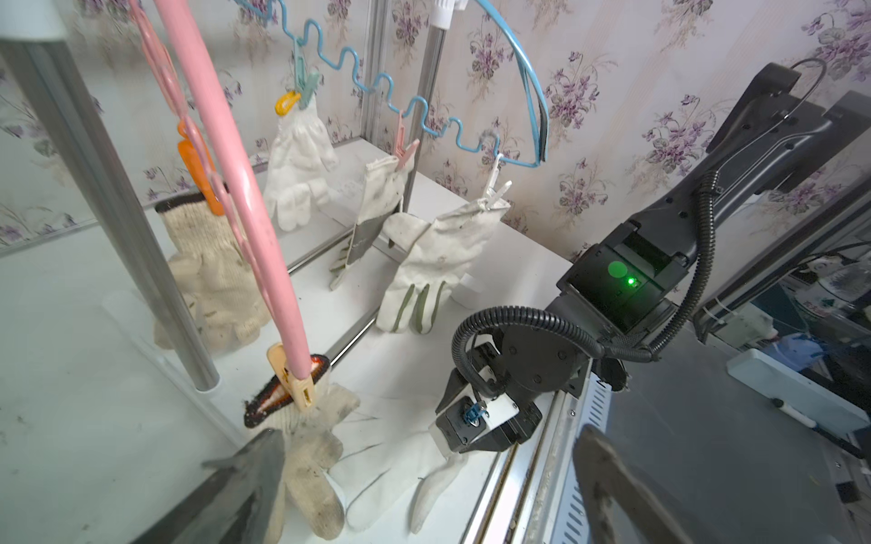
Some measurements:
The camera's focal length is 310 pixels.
Q: From the image, estimate how long the white glove at (304, 157) really is.
(A) 22.3 centimetres
(B) 88.4 centimetres
(C) 44.3 centimetres
A: A
